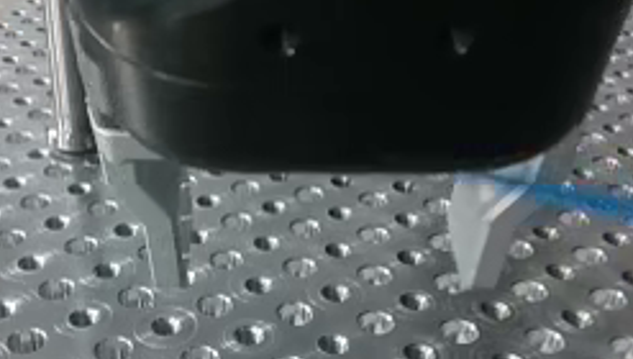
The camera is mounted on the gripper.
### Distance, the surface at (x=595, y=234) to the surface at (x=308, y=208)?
Roughly 8.5 cm

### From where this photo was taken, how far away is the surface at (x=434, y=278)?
Roughly 20.9 cm

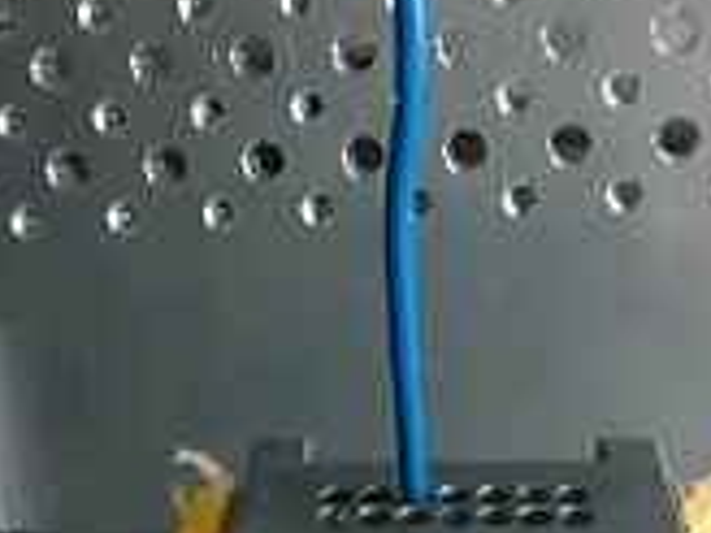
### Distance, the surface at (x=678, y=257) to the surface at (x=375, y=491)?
Roughly 14.1 cm

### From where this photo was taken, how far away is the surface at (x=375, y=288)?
Roughly 26.0 cm

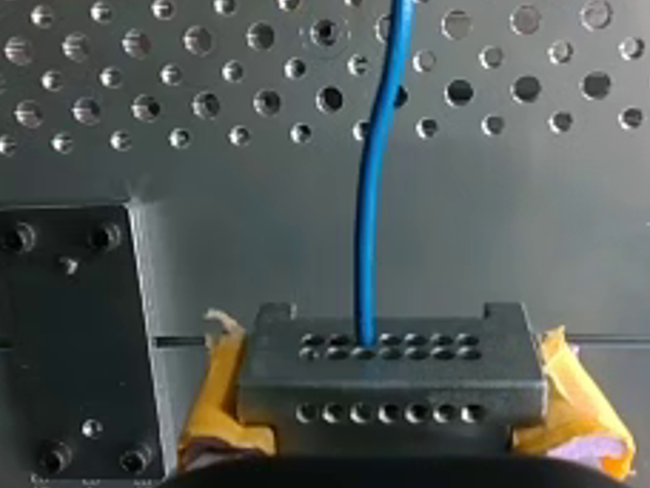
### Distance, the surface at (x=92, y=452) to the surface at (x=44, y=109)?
Roughly 12.1 cm

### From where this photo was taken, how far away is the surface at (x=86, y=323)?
Roughly 29.9 cm

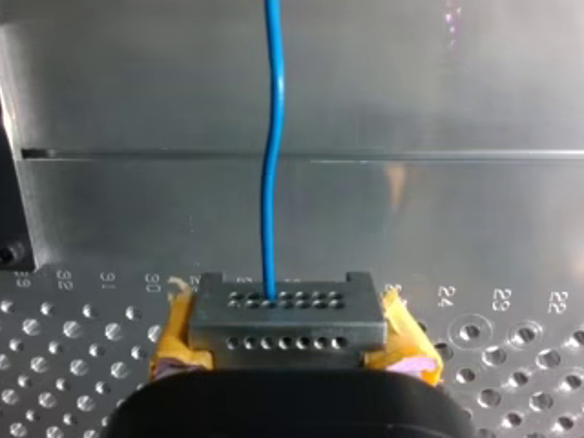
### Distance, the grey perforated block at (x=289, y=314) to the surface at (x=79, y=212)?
Roughly 14.2 cm

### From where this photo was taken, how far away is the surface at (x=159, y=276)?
Roughly 22.9 cm

